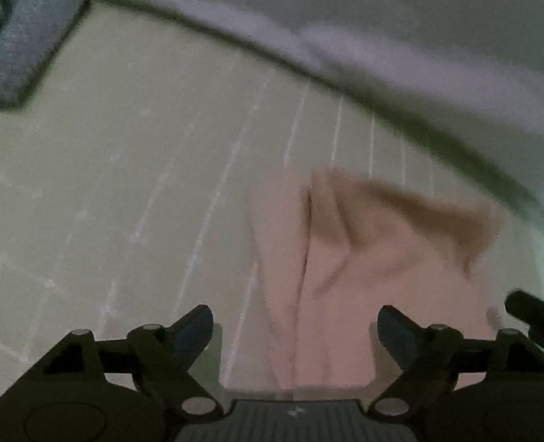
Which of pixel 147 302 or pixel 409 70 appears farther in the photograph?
pixel 409 70

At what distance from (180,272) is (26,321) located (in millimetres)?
90

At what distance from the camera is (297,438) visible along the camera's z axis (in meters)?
0.05

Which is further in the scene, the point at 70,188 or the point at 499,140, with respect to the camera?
the point at 499,140

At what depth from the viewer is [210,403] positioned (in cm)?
6.0

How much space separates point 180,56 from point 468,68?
25.5cm

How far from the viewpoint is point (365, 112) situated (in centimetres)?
29.1

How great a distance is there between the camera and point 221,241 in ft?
0.60

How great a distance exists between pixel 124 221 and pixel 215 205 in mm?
55

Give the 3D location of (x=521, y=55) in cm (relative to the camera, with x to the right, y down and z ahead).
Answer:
(22.1, -15.4, 20.2)

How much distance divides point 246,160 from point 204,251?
0.233 ft

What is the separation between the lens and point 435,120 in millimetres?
305

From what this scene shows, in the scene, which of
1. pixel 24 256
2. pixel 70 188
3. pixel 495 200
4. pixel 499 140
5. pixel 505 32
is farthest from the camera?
pixel 495 200

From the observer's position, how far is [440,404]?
0.05 m

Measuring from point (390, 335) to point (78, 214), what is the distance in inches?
6.61

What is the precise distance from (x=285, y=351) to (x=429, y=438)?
0.415ft

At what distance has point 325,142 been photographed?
250mm

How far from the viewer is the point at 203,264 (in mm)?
173

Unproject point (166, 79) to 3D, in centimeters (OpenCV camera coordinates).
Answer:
(-8.3, -10.9, 22.5)

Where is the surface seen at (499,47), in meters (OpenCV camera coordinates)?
(0.198, -0.158, 0.207)

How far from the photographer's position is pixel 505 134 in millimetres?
276

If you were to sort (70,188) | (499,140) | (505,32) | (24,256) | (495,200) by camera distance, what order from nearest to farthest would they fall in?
(24,256) < (70,188) < (505,32) < (499,140) < (495,200)

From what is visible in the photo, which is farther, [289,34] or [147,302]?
[289,34]
